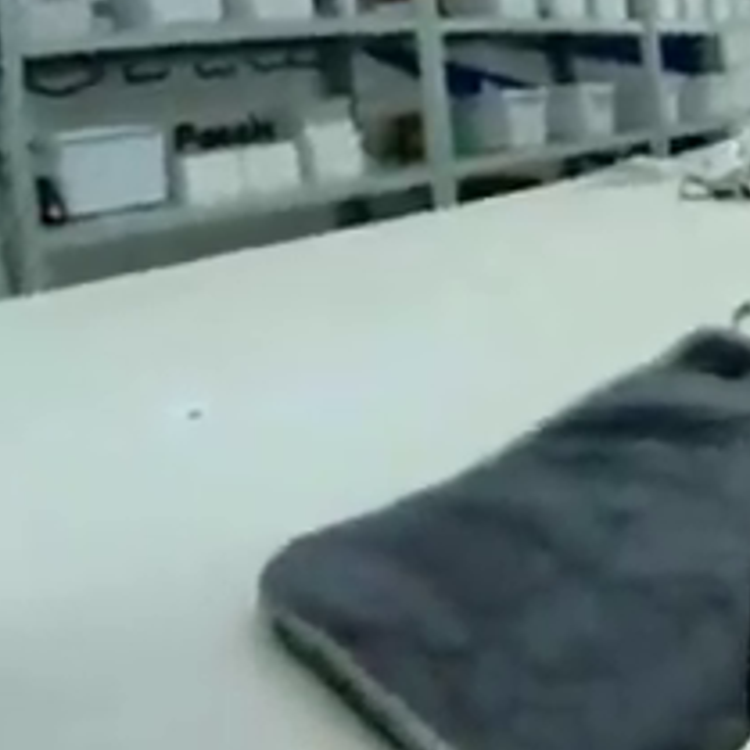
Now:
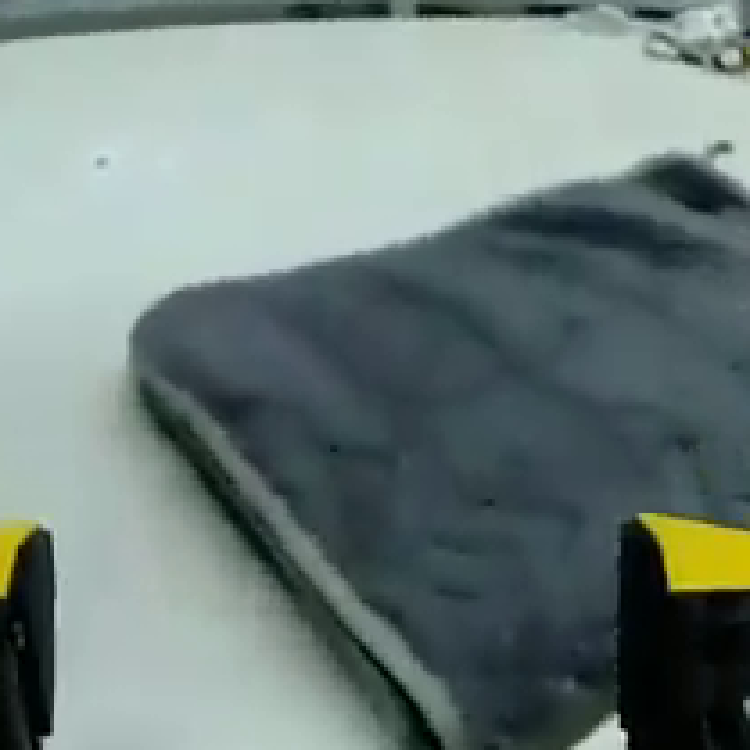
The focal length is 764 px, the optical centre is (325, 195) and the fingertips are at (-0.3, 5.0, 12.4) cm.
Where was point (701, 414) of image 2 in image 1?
[733, 576]
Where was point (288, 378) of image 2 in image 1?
[398, 606]
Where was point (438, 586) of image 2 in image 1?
[522, 746]
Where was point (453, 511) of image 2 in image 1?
[532, 690]
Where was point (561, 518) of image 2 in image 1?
[616, 684]
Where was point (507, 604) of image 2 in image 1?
out of view
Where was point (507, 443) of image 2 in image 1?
[573, 631]
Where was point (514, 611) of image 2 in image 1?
out of view
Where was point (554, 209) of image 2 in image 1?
[601, 412]
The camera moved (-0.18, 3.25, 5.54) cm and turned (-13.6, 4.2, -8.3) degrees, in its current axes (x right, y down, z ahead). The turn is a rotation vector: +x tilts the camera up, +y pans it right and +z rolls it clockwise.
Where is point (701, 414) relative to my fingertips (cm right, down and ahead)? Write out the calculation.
Match in image 1: (733, 576)
Lens distortion: too large to triangulate
Depth: about 20.2 cm
Right of the camera: about 11.3 cm
Down from the camera: about 6.6 cm
Offset = (right, down, depth) - fingertips = (11.3, 6.6, 20.2) - (-0.3, 5.0, 12.4) = (11.6, 1.6, 7.8) cm
Would closing now pinch that exact spot? no
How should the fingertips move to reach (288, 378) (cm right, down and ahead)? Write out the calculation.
Match in image 1: (398, 606)
Lens distortion: too large to triangulate
Depth: about 21.5 cm
Right of the camera: about -1.0 cm
Down from the camera: about 5.3 cm
Offset = (right, down, depth) - fingertips = (-1.0, 5.3, 21.5) - (-0.3, 5.0, 12.4) = (-0.7, 0.3, 9.1) cm
Would closing now pinch that exact spot? no
